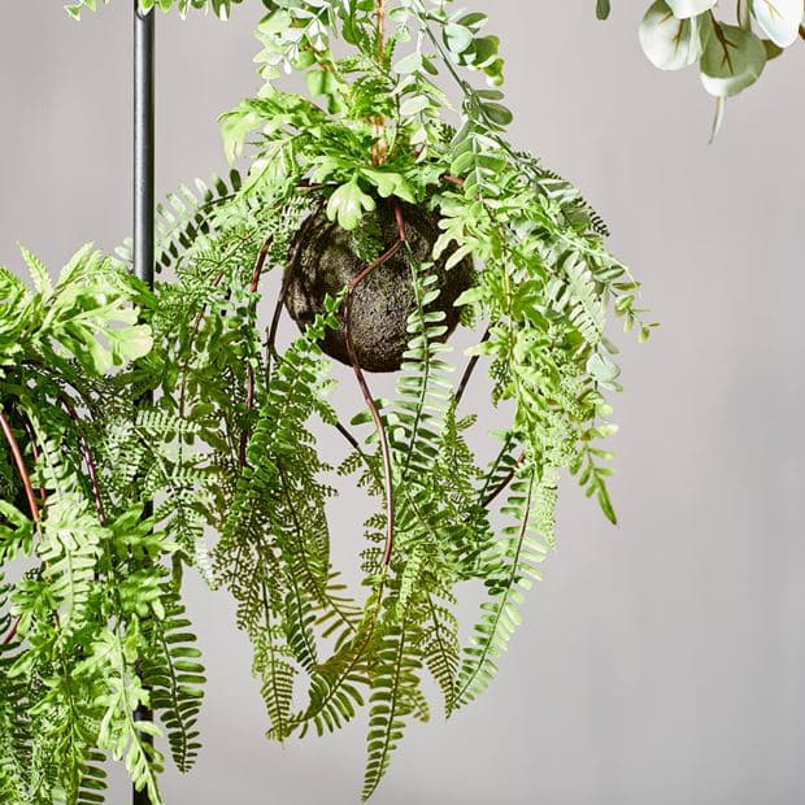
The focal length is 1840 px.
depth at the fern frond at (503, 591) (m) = 1.3
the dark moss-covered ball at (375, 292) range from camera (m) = 1.3
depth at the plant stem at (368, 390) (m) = 1.2
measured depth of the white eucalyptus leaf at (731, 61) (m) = 1.0
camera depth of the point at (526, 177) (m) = 1.3
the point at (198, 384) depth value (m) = 1.2
